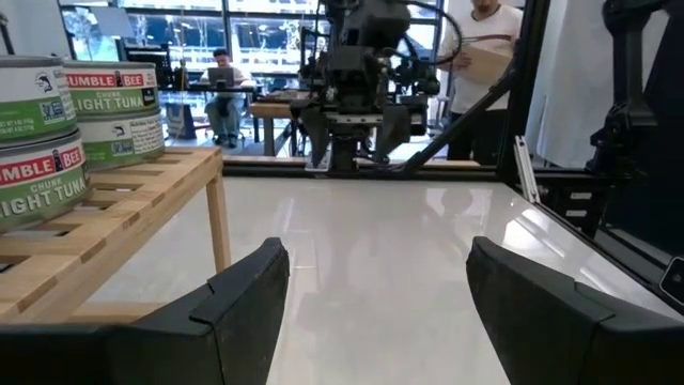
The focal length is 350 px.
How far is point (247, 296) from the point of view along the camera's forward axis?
7.2cm

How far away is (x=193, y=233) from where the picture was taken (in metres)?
0.494

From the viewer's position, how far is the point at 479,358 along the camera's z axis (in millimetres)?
307

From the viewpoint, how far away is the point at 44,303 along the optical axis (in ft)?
0.420

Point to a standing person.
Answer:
(485,37)

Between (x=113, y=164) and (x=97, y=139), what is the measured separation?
19 mm

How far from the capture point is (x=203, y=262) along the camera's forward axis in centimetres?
43.1

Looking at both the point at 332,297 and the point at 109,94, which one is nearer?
the point at 109,94

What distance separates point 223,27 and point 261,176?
318.4cm

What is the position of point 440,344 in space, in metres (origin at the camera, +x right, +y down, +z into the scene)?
(0.089, 0.138, 0.320)

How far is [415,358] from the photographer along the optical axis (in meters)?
0.305

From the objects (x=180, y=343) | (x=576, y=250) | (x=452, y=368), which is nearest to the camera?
(x=180, y=343)

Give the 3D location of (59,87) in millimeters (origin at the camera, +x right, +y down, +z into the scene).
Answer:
(-140, -54, 168)

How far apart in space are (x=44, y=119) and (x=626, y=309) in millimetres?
224

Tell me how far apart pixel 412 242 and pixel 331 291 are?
156 mm

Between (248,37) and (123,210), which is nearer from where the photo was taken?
(123,210)

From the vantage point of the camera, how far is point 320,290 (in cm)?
38.8

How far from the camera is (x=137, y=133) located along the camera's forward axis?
0.251m
